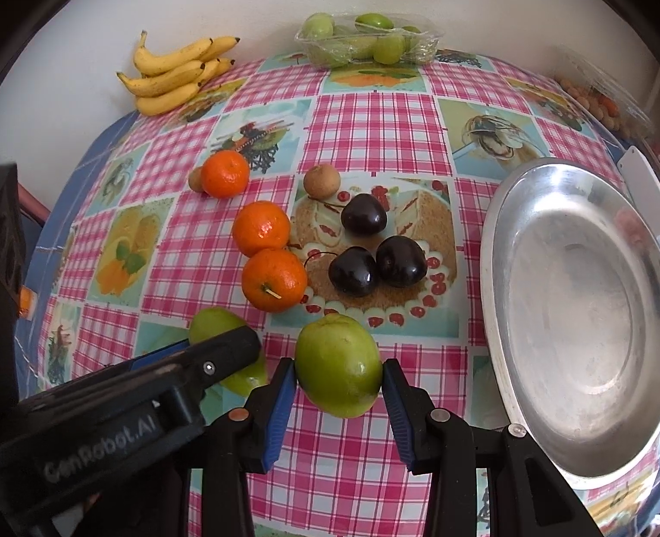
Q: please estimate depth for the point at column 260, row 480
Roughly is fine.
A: 12 cm
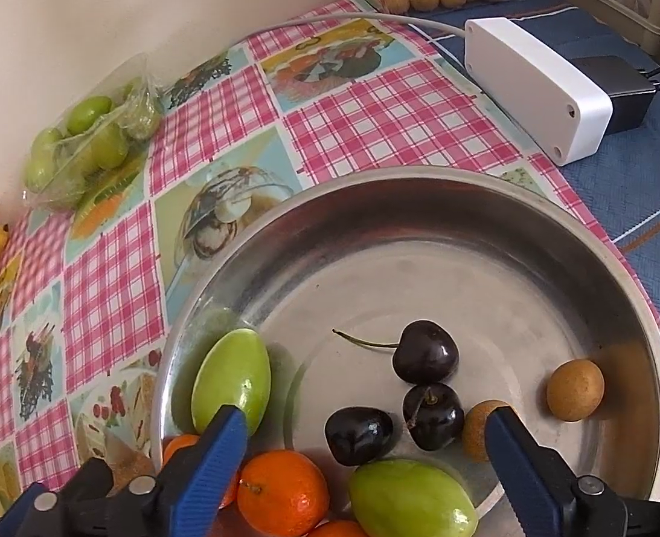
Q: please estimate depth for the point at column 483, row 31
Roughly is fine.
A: 19 cm
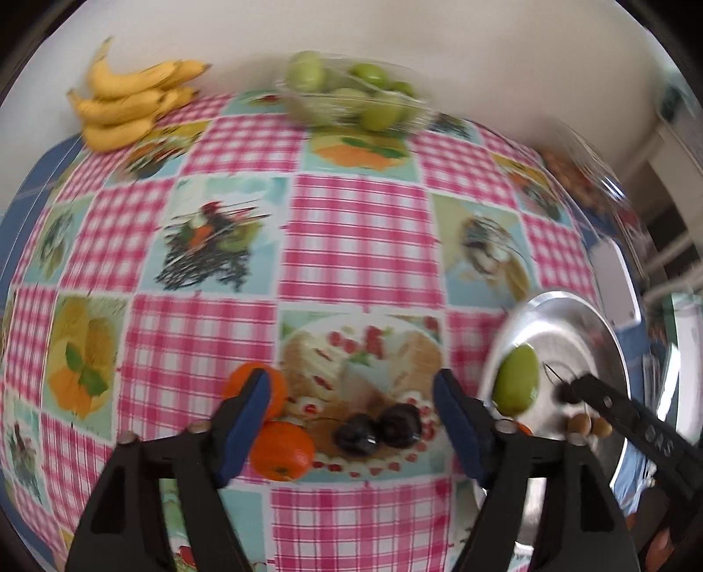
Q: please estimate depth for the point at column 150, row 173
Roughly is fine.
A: 21 cm
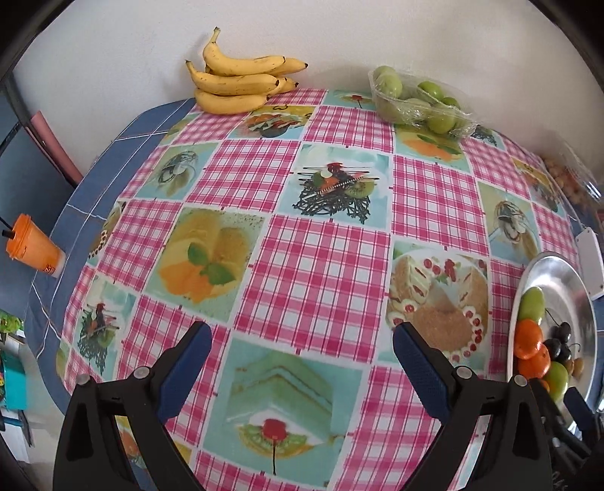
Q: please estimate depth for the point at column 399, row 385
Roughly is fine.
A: 16 cm
